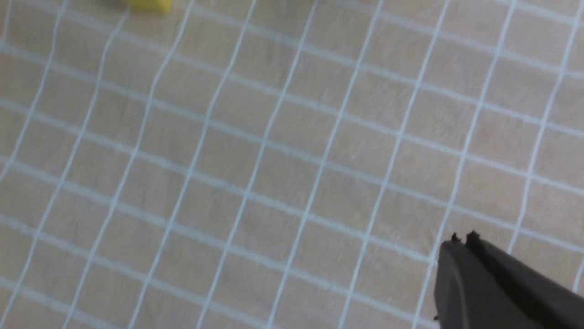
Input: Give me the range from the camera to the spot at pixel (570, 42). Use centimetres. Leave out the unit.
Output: 29.5
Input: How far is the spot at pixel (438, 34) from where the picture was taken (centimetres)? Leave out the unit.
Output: 31.1
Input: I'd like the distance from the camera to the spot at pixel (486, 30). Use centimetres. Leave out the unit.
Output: 30.5
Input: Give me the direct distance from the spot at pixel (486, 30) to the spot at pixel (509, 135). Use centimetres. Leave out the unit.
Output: 7.9
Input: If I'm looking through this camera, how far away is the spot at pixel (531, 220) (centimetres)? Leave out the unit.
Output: 28.7
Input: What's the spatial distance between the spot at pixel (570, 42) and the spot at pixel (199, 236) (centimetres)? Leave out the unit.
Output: 30.2
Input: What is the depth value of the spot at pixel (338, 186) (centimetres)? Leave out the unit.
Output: 30.4
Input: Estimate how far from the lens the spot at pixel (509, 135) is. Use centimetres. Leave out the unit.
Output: 29.5
